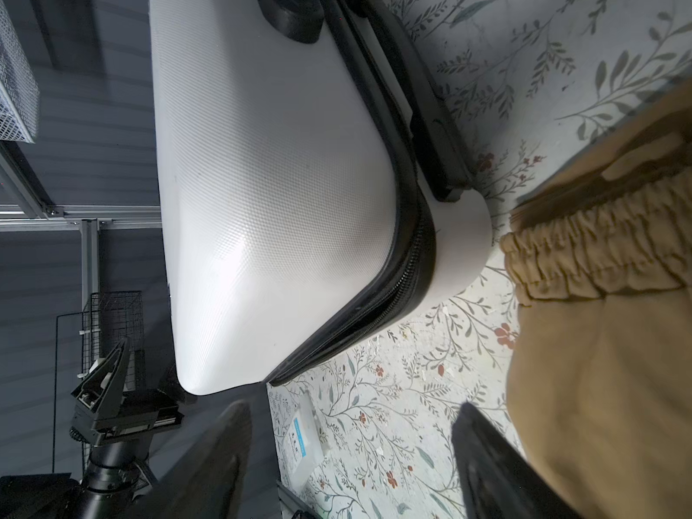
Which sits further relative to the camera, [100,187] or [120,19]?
[100,187]

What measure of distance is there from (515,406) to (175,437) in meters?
0.82

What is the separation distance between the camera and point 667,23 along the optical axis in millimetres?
136

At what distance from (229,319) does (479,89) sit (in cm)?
23.3

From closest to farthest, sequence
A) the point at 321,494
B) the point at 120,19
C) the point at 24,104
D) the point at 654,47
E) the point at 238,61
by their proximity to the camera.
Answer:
the point at 238,61 < the point at 654,47 < the point at 24,104 < the point at 120,19 < the point at 321,494

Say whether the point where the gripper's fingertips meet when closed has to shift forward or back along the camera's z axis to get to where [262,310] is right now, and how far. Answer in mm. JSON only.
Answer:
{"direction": "forward", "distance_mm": 39}

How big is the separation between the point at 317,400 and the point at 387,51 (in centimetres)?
50.2

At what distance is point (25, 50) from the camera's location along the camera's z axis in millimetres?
412

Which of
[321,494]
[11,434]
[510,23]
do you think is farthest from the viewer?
[11,434]

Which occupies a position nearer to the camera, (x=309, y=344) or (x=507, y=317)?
(x=309, y=344)

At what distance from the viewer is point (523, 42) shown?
191 millimetres

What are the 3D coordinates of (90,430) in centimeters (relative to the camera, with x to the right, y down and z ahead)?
(-27.7, 17.4, 32.7)

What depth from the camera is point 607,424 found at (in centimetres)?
13.2

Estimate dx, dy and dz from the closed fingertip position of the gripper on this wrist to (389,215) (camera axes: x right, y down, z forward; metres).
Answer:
(0.018, -0.067, 0.037)

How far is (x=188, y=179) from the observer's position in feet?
0.38

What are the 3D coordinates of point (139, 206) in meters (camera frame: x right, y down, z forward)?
(-0.566, -0.138, 0.811)

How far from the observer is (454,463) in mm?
274

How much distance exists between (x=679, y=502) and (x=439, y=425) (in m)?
0.18

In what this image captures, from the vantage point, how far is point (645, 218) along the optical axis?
12.0 centimetres

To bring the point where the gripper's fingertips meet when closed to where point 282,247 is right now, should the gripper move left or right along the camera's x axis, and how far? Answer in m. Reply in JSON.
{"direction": "left", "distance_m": 0.026}

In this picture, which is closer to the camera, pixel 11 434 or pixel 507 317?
pixel 507 317

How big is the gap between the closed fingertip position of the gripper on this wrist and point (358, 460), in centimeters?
39.5

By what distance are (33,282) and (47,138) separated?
0.33 metres

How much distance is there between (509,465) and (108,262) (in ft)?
3.14

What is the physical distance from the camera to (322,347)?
196mm

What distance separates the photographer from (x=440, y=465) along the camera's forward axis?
0.29 meters

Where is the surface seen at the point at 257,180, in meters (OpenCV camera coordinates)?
(-0.032, -0.027, 0.106)
